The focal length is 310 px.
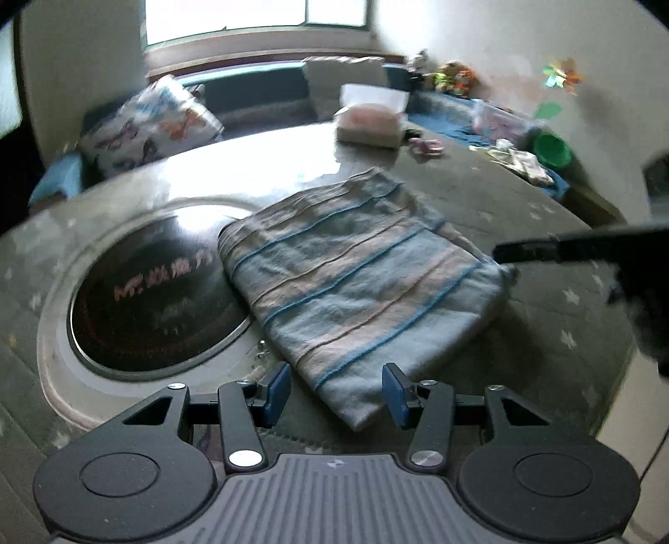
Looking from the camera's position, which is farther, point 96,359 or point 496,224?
point 496,224

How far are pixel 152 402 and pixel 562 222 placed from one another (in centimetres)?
55.0

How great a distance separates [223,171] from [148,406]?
441 mm

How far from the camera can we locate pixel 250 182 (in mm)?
408

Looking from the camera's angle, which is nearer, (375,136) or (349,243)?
(349,243)

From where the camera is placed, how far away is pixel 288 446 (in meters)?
0.173

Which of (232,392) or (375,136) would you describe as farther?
(375,136)

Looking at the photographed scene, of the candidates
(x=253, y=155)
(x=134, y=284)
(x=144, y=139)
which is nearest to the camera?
(x=134, y=284)

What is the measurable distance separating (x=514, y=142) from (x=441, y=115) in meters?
0.657

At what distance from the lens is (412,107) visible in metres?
2.027

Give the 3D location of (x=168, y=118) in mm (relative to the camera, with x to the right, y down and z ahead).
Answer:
(-819, -837, 1152)

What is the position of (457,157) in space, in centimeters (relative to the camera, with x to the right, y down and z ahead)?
(23.2, -26.7, 53.9)

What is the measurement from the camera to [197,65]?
1.520 m

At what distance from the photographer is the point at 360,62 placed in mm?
1638

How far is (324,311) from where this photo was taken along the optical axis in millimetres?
225

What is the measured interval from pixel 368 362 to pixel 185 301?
17.3 cm

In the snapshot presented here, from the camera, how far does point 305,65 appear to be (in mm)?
1555

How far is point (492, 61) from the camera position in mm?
1489

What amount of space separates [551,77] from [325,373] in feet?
6.538

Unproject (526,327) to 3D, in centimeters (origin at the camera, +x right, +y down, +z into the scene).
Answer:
(17.2, 3.2, 24.8)

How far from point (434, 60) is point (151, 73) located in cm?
211.7

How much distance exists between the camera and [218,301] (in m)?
0.256

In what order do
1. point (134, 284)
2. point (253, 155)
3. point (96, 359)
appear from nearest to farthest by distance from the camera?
point (96, 359) → point (134, 284) → point (253, 155)
